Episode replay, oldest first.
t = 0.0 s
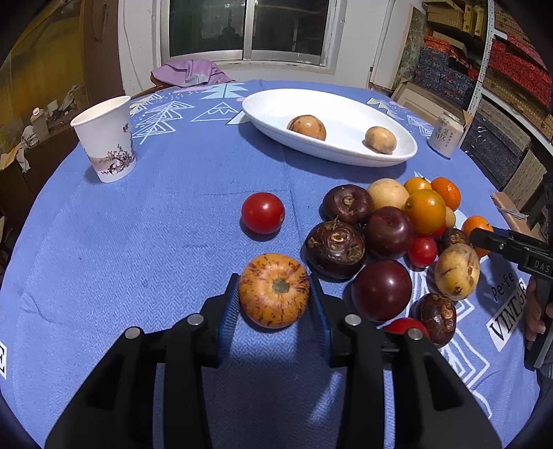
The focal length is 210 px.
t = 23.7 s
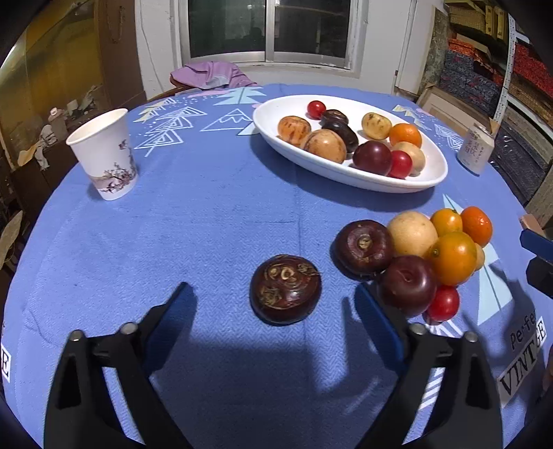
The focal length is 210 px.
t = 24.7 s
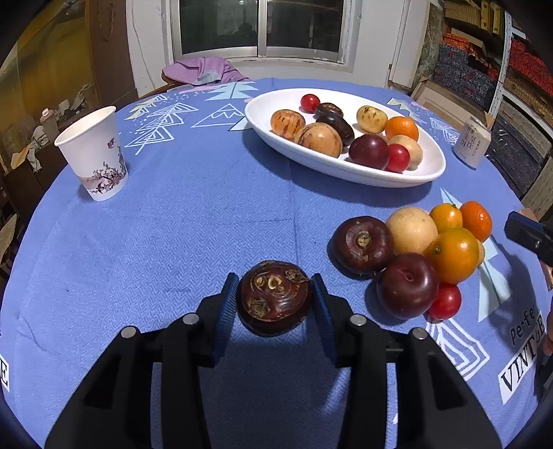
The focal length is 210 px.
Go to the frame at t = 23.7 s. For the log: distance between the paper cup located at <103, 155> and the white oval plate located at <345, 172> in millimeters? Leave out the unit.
218
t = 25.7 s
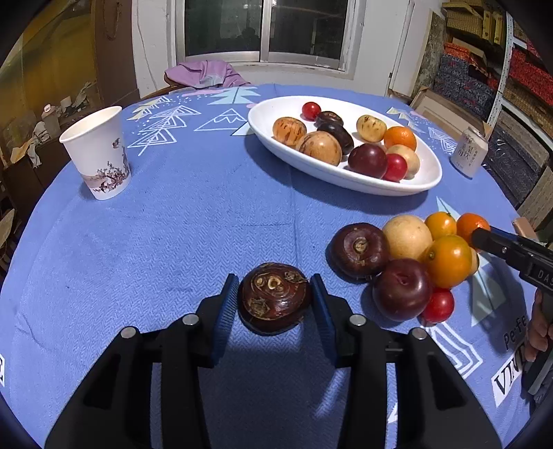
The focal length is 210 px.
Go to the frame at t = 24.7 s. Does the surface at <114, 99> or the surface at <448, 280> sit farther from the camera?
surface at <114, 99>
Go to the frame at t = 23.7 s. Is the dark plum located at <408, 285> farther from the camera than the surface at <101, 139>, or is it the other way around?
surface at <101, 139>
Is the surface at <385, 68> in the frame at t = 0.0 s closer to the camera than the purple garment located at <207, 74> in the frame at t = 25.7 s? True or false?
false
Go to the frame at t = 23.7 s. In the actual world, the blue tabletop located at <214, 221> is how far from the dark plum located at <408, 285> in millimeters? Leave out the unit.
144
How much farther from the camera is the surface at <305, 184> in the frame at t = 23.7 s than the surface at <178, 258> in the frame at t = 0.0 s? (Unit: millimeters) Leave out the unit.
60
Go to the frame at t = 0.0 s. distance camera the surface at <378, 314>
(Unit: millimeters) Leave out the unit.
101
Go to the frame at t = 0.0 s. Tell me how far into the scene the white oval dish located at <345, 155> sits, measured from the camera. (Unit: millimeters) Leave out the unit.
186
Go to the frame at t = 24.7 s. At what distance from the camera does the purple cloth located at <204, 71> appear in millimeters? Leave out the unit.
754
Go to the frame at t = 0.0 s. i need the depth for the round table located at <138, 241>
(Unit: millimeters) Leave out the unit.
139
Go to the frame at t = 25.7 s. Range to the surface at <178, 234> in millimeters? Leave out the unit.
152
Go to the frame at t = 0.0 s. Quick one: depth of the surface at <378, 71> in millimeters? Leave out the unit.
1088
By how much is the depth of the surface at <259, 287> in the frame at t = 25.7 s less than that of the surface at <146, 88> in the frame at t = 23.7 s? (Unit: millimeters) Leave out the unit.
838
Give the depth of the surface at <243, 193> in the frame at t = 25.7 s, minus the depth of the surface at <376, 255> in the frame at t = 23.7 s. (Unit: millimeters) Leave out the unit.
62
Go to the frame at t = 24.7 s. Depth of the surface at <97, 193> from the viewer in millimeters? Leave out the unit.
162
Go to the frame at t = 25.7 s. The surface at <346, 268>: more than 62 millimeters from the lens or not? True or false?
true
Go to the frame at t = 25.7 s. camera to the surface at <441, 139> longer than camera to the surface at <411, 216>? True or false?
true
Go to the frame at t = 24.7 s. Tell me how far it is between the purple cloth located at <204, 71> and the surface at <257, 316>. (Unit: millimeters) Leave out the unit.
1060
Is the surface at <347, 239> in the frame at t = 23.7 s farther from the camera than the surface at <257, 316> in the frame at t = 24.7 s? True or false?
true
